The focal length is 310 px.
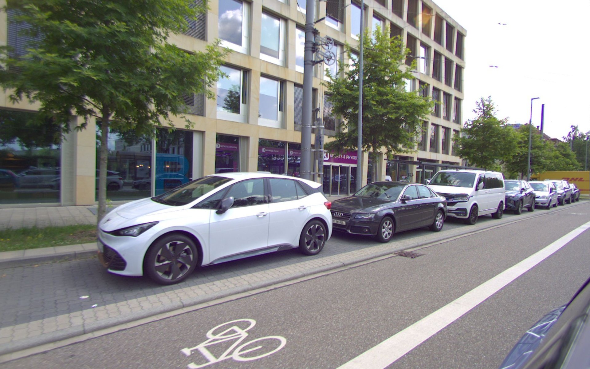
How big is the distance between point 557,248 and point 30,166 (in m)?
16.9

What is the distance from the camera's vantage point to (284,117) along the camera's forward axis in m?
19.2

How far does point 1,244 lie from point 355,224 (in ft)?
25.2

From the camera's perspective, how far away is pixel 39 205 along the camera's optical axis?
11.8 metres

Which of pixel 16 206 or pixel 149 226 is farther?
pixel 16 206

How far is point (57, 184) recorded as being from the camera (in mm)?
12142

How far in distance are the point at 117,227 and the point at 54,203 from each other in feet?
34.8

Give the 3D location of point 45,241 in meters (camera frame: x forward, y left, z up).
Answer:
(6.85, 5.51, -1.30)

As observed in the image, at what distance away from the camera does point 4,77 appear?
629 cm

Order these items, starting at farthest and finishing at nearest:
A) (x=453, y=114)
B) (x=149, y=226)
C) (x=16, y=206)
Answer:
(x=453, y=114)
(x=16, y=206)
(x=149, y=226)

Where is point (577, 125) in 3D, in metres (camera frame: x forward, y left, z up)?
(77.32, -72.66, 13.45)

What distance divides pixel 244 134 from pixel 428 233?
11444mm

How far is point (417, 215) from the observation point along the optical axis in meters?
8.24

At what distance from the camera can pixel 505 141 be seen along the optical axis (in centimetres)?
2472

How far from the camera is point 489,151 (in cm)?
2301

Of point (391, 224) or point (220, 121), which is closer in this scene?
point (391, 224)

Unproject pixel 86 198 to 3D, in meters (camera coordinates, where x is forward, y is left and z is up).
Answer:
(12.54, 8.41, -0.68)

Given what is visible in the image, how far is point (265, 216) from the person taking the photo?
523 centimetres

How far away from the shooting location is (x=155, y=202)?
5.00m

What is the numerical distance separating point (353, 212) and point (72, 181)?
11580 mm

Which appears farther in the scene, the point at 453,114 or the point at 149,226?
the point at 453,114

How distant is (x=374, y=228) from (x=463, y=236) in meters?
3.36

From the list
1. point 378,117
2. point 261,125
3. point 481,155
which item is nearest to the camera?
point 378,117
